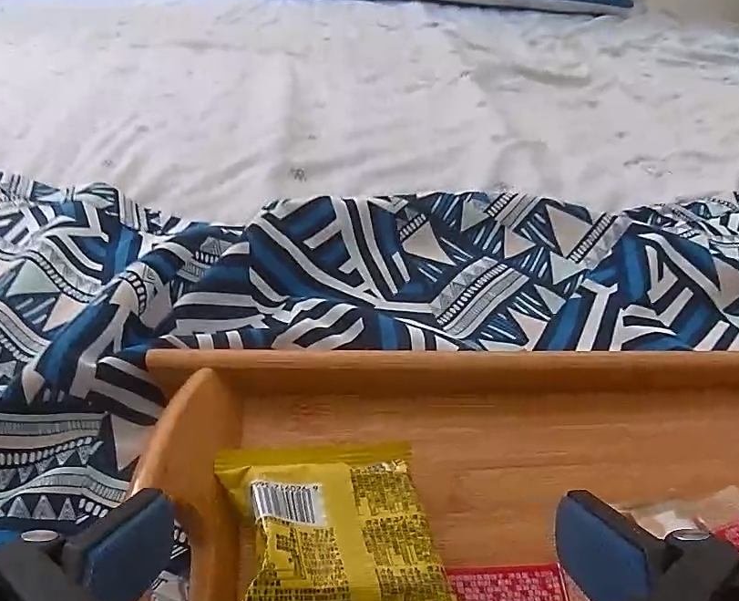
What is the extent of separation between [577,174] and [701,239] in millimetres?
123

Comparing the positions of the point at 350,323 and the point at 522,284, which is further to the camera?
the point at 522,284

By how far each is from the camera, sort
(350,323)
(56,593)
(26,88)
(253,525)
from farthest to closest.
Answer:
1. (26,88)
2. (350,323)
3. (253,525)
4. (56,593)

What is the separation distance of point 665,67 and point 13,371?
0.90 m

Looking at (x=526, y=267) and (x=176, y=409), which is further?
(x=526, y=267)

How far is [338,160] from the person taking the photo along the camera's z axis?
1.689ft

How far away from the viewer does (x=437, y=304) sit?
367mm

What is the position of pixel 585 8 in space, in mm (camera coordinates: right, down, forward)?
(376, -514, 1074)

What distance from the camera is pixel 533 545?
0.24 metres

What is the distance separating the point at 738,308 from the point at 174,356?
1.108 ft

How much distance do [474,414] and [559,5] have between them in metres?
1.00

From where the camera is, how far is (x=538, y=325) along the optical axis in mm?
359

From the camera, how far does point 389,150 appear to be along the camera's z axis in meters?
0.54

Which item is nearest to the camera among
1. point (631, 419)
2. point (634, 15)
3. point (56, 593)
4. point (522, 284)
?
point (56, 593)

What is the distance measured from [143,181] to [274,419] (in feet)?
0.84

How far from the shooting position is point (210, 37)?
802 millimetres

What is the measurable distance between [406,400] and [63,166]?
0.35 metres

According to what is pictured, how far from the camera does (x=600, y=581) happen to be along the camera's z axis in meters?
0.12

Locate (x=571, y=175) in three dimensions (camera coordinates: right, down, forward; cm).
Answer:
(16.2, -10.2, 52.6)

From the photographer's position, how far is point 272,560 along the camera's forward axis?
194 millimetres

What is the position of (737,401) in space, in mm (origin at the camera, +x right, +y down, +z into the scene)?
(189, 50, 311)

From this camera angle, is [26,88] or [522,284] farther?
[26,88]

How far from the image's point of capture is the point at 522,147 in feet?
1.82
